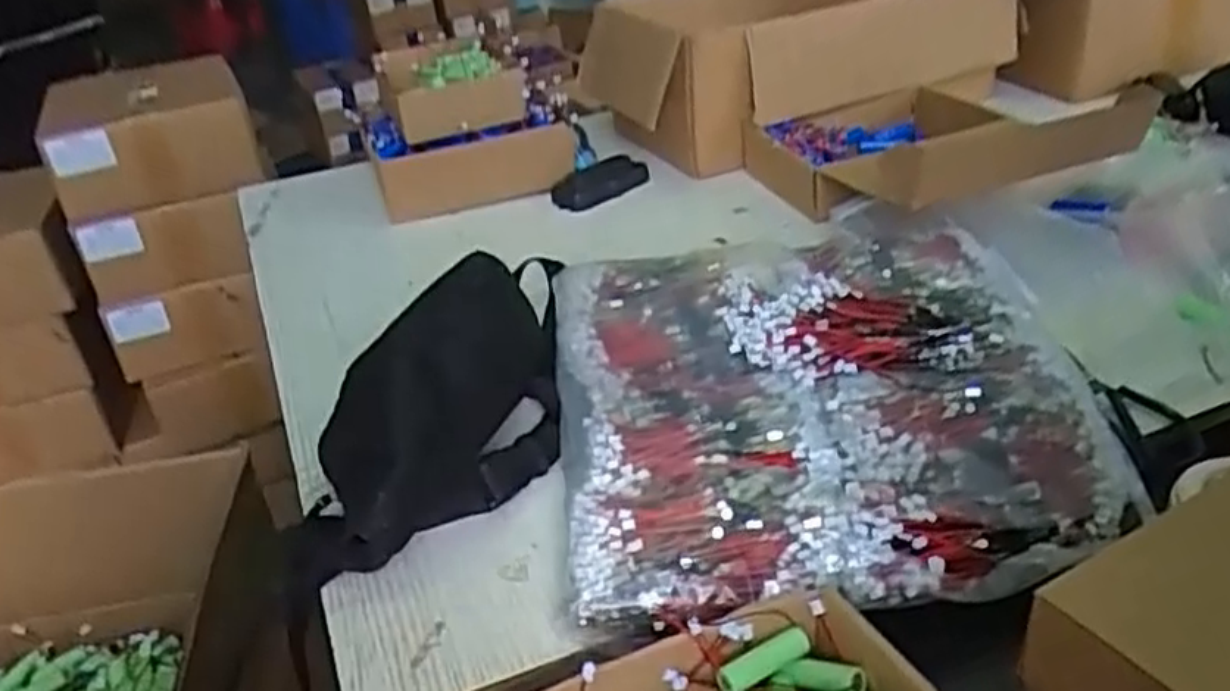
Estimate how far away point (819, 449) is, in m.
0.588
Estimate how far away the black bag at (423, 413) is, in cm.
62.4
